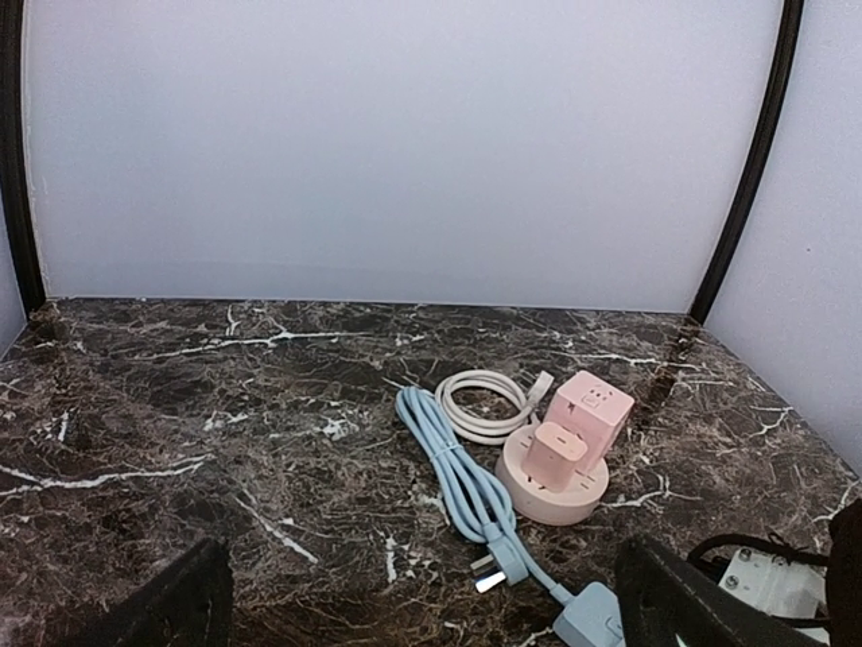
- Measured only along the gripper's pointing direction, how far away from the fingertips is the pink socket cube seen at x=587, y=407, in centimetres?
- Approx. 23.6 cm.
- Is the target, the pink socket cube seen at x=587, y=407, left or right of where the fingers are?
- Right.
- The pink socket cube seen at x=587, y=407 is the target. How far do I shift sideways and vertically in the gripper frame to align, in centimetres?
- Right by 13.3 cm, down by 11.8 cm.
